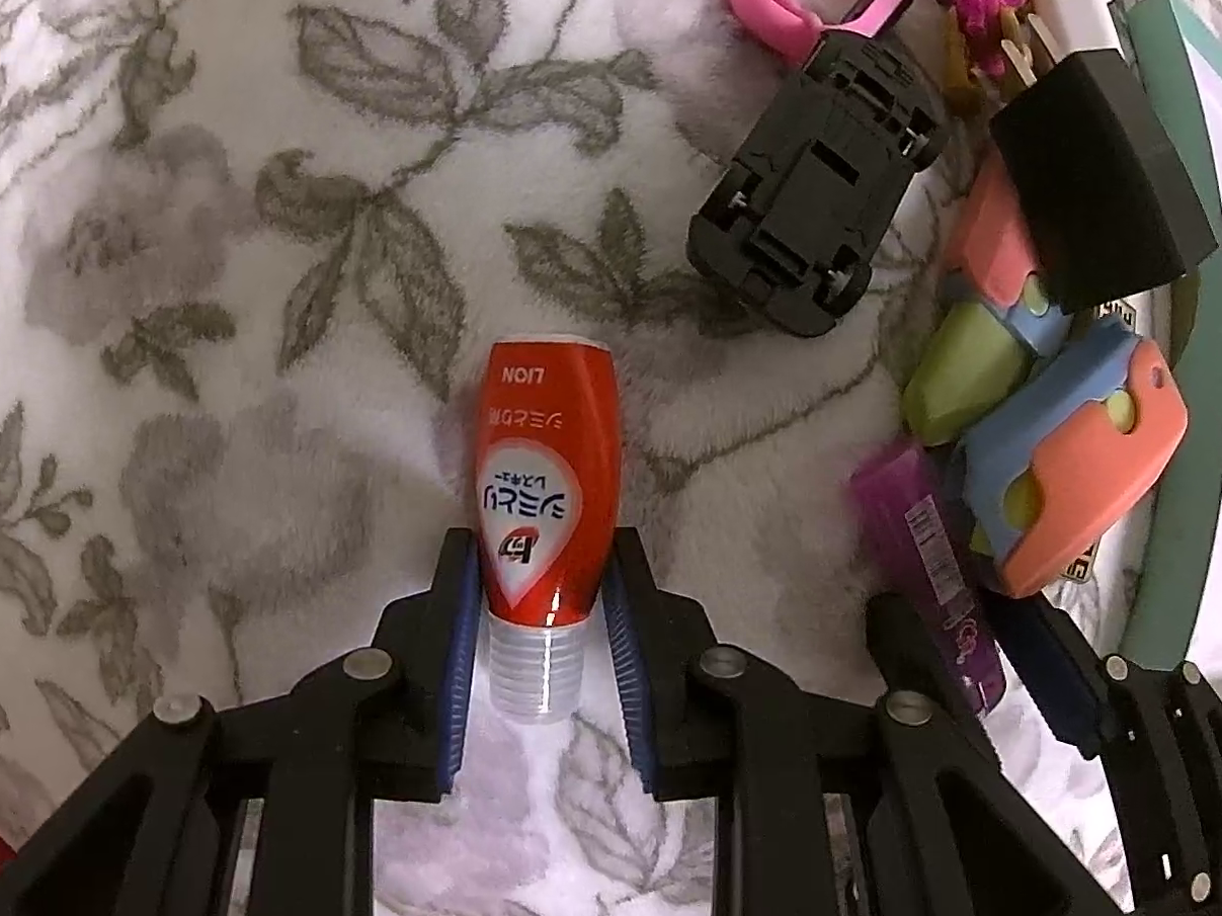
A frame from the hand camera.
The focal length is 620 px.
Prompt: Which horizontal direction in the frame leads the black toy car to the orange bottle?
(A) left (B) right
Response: A

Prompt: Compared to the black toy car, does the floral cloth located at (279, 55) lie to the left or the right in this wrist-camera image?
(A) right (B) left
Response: B

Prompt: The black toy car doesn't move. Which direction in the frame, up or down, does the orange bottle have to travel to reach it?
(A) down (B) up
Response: B

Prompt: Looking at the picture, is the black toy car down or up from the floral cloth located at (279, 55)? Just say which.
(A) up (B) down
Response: B

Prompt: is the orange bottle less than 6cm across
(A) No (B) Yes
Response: B

